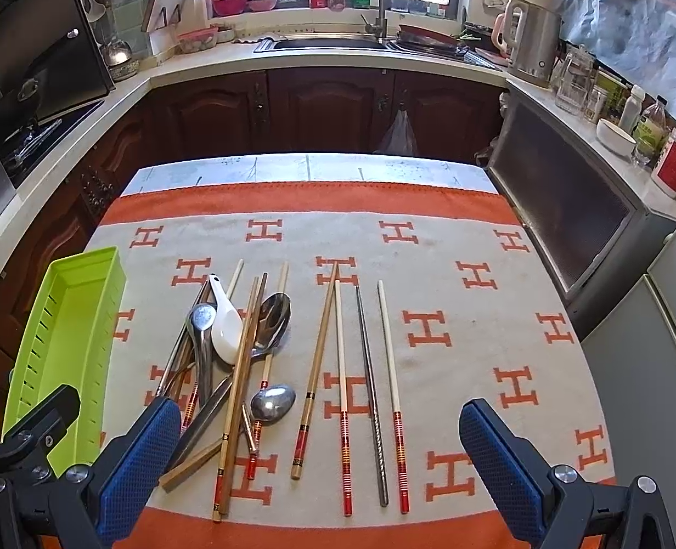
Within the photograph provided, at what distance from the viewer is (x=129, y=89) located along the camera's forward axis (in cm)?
69.3

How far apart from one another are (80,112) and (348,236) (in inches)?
31.13

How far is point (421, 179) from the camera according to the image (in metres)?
0.548

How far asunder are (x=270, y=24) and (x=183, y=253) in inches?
48.70

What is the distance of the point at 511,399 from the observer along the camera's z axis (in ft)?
0.957

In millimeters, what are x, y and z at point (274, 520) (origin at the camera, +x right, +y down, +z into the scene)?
(-49, 195, 213)

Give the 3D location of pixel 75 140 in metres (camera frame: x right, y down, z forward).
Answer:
(-0.513, -0.288, 0.485)

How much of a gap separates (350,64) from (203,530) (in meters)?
1.030

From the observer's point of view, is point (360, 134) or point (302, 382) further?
point (360, 134)

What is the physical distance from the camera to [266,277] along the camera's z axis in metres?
0.353

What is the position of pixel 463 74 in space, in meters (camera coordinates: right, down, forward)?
(0.385, -0.617, 0.845)

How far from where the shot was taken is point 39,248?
16.38 inches

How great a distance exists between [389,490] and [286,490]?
0.086m

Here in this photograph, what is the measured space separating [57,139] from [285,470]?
79.1cm

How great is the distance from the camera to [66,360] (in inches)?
11.32

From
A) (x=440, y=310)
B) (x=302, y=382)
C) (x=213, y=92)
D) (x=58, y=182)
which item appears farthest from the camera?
(x=213, y=92)

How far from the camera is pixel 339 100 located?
0.914m

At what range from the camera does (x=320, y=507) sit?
0.224 metres

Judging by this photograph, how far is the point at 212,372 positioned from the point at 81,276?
24.9cm

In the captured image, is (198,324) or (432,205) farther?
(432,205)

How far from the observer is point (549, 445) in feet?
0.841

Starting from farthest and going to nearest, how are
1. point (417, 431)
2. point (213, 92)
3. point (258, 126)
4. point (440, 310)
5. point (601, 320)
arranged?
point (258, 126)
point (213, 92)
point (601, 320)
point (440, 310)
point (417, 431)
